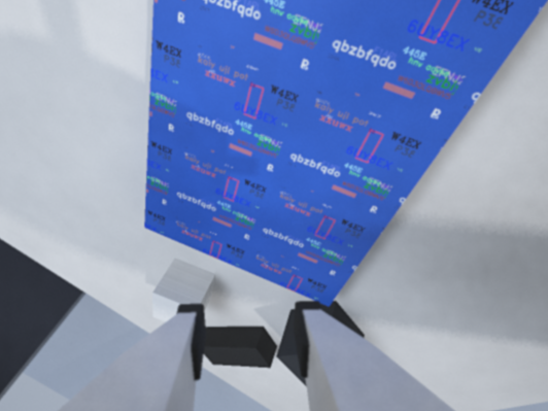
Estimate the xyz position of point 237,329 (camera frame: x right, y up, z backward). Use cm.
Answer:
(-3.2, -10.6, -32.8)

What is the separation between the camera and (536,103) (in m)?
0.158

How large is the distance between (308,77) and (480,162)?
0.289ft

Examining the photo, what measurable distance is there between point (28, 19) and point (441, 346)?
1.055 feet

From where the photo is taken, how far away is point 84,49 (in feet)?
0.654

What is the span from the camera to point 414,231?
8.43 inches

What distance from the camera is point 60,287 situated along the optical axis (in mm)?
1326

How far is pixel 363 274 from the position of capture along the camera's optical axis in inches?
9.71

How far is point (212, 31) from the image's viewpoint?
0.159m

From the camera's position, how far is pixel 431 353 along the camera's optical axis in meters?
0.278

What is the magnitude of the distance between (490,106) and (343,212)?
7.9cm

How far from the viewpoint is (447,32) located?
0.137 meters

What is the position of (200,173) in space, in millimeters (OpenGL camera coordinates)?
(-41, 18, -211)

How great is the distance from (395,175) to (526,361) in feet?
0.567
